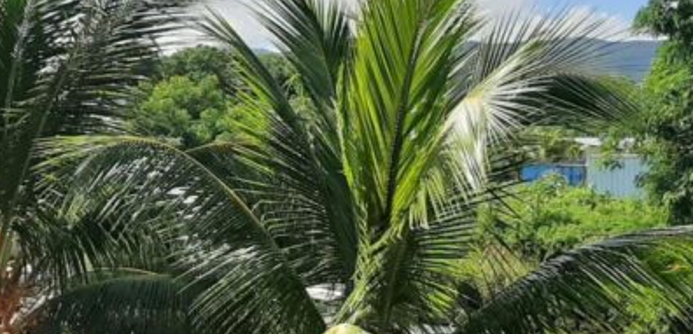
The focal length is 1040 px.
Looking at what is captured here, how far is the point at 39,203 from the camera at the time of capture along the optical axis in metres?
6.00

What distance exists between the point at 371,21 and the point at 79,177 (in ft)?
4.68

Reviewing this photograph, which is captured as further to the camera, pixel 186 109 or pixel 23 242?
pixel 186 109

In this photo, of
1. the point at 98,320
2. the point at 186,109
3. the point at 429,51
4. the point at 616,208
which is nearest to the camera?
the point at 429,51

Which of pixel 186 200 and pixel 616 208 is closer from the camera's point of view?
pixel 186 200

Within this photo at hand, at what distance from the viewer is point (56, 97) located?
5.90 meters

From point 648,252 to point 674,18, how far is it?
47.1 feet

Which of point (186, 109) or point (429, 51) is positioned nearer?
point (429, 51)

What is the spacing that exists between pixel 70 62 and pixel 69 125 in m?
0.38

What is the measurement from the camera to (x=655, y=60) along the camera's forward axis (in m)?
20.6

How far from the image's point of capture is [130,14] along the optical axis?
6.08 meters

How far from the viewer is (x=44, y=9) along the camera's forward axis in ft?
19.6

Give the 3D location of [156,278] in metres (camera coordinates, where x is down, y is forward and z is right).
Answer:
(0.62, 5.69, -1.05)

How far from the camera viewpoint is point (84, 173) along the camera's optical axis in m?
4.48

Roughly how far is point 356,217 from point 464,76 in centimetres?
92

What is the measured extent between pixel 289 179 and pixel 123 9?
169 centimetres

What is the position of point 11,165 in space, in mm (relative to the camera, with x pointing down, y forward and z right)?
(-13, 5810, -1923)

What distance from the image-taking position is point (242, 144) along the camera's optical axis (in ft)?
19.2

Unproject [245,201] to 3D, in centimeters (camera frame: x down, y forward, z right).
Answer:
(18, 542, -53)

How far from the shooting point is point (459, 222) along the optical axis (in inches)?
192

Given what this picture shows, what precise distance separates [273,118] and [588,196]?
1862 centimetres

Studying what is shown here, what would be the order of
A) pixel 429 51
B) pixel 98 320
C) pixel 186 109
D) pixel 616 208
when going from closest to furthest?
pixel 429 51, pixel 98 320, pixel 616 208, pixel 186 109

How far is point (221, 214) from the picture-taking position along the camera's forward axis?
16.1 ft
